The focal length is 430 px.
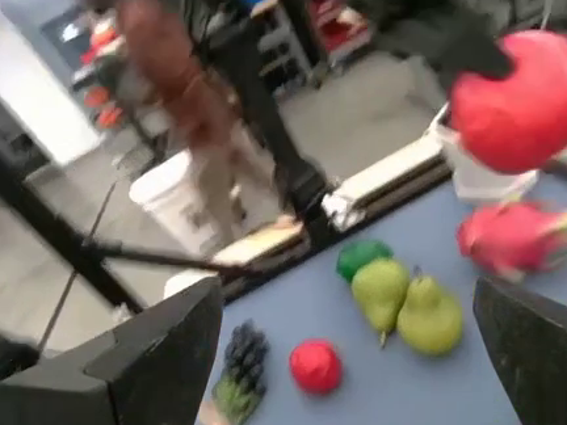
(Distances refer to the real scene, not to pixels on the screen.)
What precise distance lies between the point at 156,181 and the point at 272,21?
245.5 centimetres

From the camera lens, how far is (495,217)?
1.674 ft

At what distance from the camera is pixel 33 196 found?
24.95 inches

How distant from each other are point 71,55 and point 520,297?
236.20 inches

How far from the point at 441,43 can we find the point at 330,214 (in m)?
0.551

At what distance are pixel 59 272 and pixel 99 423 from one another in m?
3.935

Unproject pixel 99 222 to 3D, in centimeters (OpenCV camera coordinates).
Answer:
(-170.8, 9.4, 403.0)

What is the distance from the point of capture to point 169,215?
2.470 metres

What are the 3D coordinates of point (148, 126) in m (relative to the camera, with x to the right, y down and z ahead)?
(-0.806, -0.516, 2.608)

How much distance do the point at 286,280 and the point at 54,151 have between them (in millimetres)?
5828

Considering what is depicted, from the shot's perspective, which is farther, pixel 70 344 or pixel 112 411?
pixel 70 344

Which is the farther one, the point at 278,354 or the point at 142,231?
the point at 142,231

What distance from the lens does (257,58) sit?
0.610 meters

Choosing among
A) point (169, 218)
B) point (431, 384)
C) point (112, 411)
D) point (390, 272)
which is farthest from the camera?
point (169, 218)

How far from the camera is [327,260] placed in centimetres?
73.9

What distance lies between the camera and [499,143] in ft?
0.724

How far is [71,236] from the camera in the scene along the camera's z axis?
66.9 centimetres

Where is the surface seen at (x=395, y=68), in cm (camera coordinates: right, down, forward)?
(102.7, -131.0, 383.8)

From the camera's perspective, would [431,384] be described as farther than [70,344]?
No

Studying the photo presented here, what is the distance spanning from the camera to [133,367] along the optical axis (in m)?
0.064

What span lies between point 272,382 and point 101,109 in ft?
7.655

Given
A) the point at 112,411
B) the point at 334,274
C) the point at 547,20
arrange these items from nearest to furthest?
the point at 112,411 < the point at 334,274 < the point at 547,20

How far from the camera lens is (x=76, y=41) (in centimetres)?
511.6
